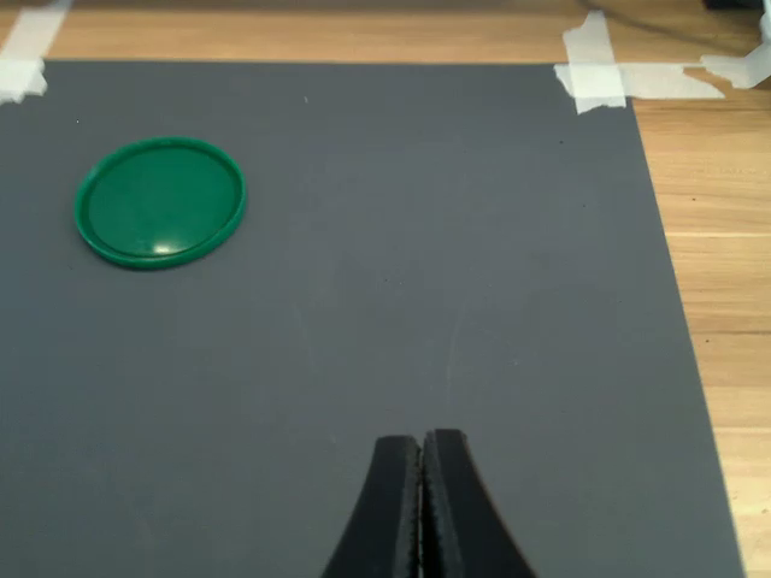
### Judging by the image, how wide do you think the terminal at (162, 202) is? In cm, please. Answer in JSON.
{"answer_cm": 8.8}

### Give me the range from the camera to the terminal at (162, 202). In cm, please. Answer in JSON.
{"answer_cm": 39.0}

